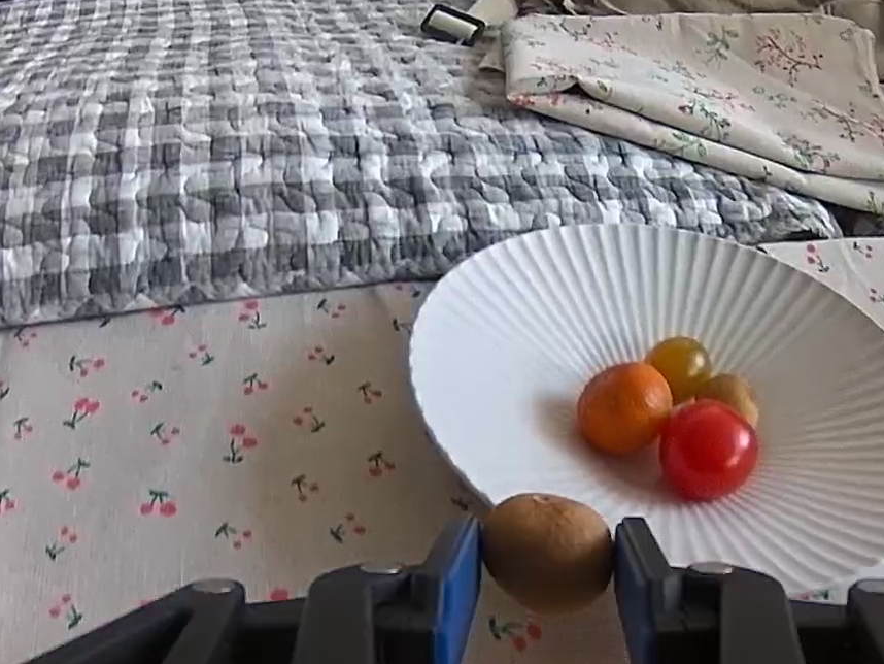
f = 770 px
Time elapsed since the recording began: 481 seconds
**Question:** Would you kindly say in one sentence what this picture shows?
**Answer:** A gripper holds a brown round object beside a white ribbed dish of small, colourful round items on a cherry-print cloth.

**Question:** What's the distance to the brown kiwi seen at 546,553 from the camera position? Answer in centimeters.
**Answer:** 13.9 cm

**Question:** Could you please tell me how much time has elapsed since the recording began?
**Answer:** 481 seconds

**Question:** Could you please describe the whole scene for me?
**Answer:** A gripper holds a round brown item near the edge of a white ribbed dish, which contains an orange fruit, a shiny red round item and two smaller round items, one yellowish green and one tan. The dish sits on a pale cloth printed with small cherries. Behind it are a grey and white checked quilted fabric and a folded cream cloth with a floral pattern.

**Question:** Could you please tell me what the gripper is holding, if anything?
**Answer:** A round brown object

